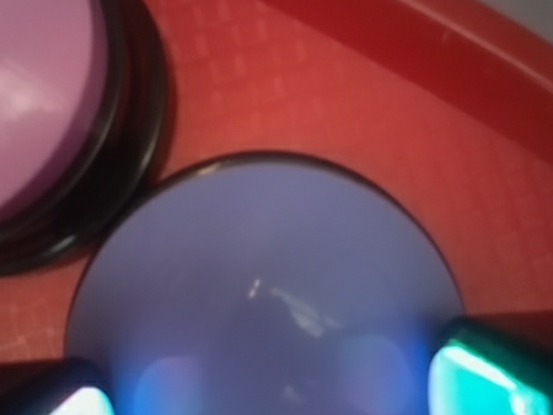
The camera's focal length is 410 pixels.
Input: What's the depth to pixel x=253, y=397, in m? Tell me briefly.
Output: Measured from the camera, pixel x=253, y=397 is 0.066 m away.
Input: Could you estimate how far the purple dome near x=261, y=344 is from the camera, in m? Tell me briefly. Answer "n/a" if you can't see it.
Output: The depth at the purple dome near x=261, y=344 is 0.067 m.
